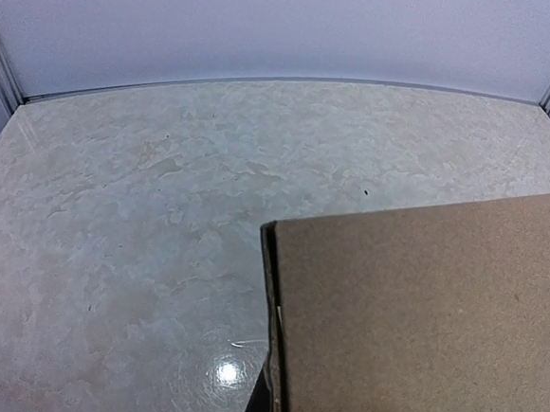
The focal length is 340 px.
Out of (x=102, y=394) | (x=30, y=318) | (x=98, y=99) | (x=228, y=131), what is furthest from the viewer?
(x=98, y=99)

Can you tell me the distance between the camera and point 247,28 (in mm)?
485

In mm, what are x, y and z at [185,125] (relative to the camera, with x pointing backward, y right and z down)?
(-444, -124, -111)

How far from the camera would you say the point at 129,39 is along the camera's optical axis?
47.0 centimetres

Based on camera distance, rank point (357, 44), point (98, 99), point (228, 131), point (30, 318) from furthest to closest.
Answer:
point (357, 44) → point (98, 99) → point (228, 131) → point (30, 318)

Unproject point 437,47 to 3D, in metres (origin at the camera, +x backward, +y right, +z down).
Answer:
(-0.522, 0.299, -0.294)

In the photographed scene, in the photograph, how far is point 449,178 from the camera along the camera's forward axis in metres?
0.41

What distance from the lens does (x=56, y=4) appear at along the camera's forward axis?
1.277 ft

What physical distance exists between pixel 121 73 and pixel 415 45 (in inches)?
20.79

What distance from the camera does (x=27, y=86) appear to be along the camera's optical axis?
502 mm

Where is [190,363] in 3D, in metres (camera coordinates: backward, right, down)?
(-0.258, -0.073, 0.133)

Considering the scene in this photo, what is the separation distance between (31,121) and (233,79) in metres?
0.36

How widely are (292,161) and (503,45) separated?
0.52 meters

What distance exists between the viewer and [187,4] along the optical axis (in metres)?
0.44

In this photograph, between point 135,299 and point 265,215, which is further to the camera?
point 265,215

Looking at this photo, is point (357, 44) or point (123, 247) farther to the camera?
point (357, 44)

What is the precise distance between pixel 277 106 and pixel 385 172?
0.19 meters

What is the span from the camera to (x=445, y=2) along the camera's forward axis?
0.45 meters

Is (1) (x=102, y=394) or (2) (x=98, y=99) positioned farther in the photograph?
(2) (x=98, y=99)

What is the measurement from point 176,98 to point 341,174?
0.28 meters

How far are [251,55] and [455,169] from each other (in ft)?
1.22

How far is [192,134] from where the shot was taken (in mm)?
434

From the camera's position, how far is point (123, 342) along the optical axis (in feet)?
0.86
